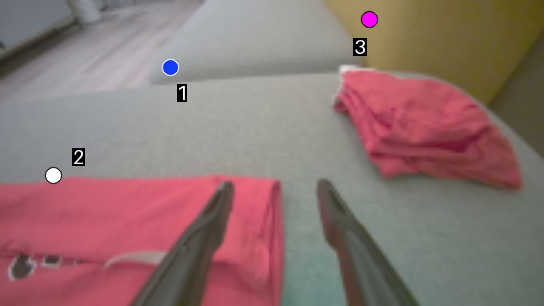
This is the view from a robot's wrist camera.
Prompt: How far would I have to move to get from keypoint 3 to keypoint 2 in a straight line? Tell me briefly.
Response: The straight-line distance between keypoint 3 and keypoint 2 is 668 millimeters.

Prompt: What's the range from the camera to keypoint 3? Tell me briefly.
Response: From the lens, keypoint 3 is about 502 millimeters away.

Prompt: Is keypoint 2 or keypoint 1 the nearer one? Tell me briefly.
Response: Comparing keypoint 2 and keypoint 1, the smaller distance from the camera belongs to keypoint 2.

